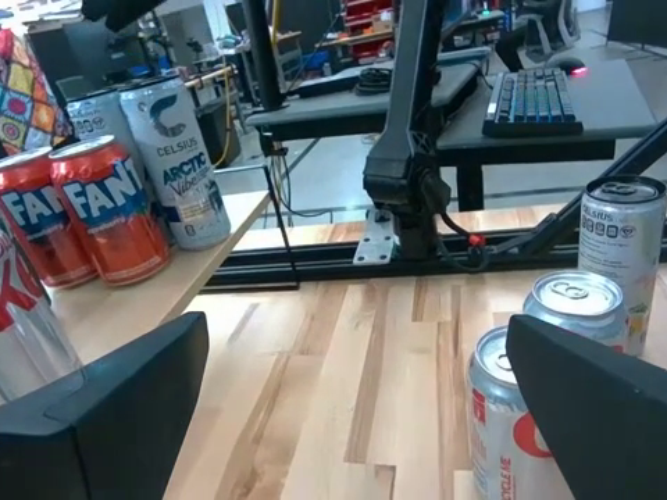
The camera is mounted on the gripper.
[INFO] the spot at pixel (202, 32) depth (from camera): 4.583m
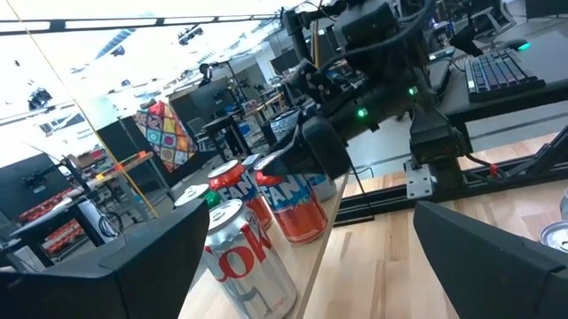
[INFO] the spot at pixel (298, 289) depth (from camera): 0.320m
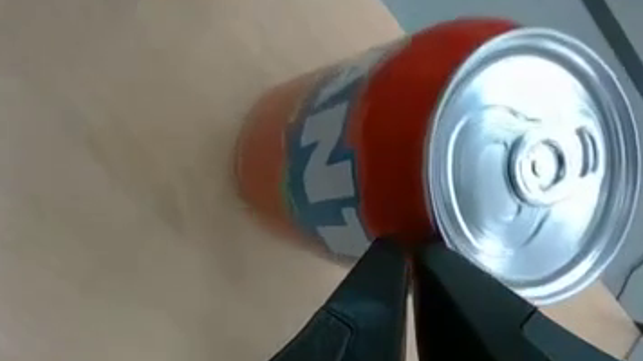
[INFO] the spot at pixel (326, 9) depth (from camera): 0.228m
